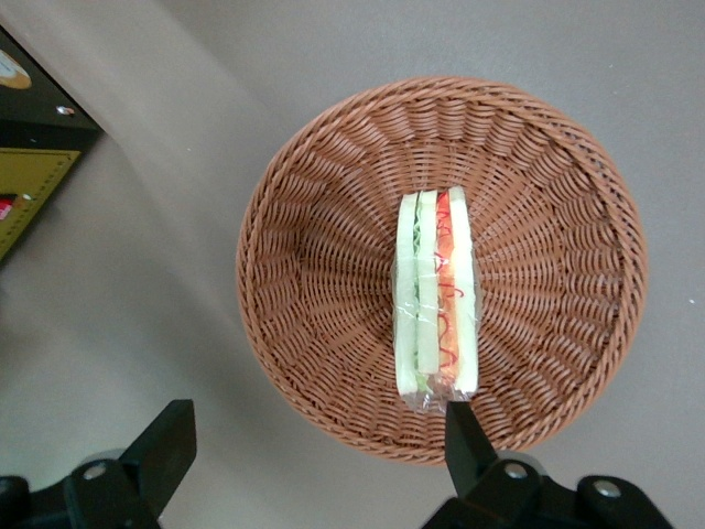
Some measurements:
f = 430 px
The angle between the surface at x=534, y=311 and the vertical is 82 deg.
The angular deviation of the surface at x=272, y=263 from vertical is 29 deg.
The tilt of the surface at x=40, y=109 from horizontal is 90 deg.
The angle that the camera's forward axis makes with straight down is 15 deg.
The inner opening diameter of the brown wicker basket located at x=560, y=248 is 0.273 metres.
